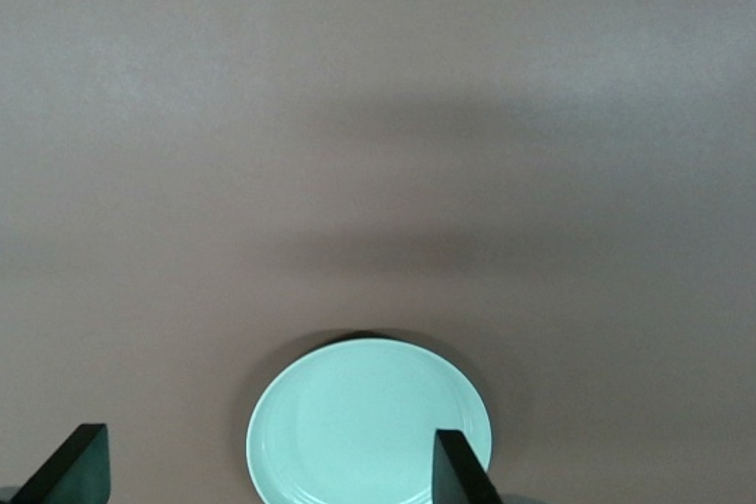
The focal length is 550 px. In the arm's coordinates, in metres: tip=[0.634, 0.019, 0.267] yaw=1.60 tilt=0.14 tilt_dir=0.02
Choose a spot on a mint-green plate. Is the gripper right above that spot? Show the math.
Mint-green plate: pixel (345, 424)
Spot straight below the gripper: (293, 246)
Offset right in the image ≈ 0.040 m
Offset up in the image ≈ -0.158 m
Image right, in the arm's axes = (cos(yaw), sin(yaw)) = (cos(1.60), sin(1.60)) = (-0.029, 1.000)
Image up, in the arm's axes = (-sin(yaw), cos(yaw)) = (-1.000, -0.029)
Move = offset right × image right + offset up × image up = 0.040 × (-0.029, 1.000) + (-0.158) × (-1.000, -0.029) = (0.157, 0.045) m
New position = tip + move = (0.634, 0.019) + (0.157, 0.045) = (0.791, 0.064) m
Distance to move = √(0.157² + 0.045²) = 0.163 m
Lined up (within 0.02 m)? 0.163 ≥ 0.02, so no
